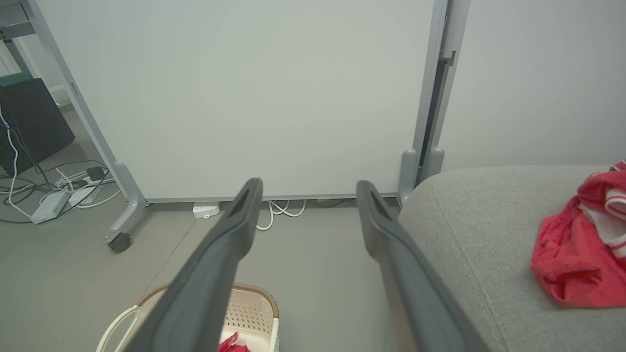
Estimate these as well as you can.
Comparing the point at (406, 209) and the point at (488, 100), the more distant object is the point at (488, 100).
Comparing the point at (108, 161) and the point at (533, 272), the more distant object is the point at (108, 161).
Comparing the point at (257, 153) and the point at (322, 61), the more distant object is the point at (257, 153).
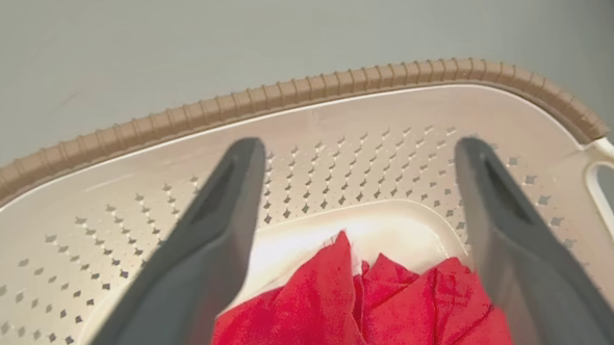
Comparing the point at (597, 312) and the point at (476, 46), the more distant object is the point at (476, 46).
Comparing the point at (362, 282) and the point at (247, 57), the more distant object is the point at (247, 57).
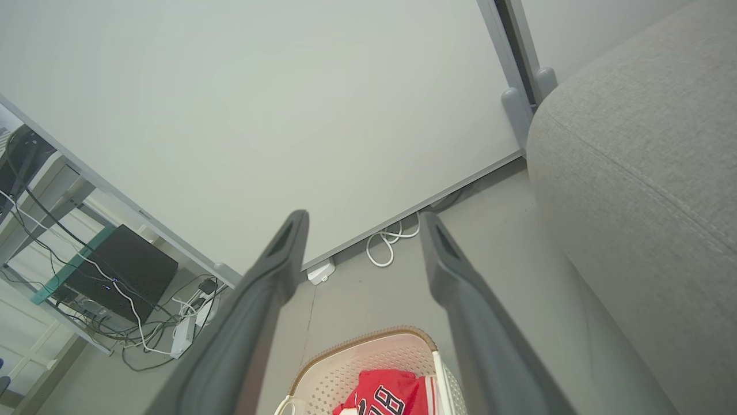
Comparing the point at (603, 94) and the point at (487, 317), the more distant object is the point at (603, 94).
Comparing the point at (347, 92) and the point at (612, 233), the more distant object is the point at (347, 92).
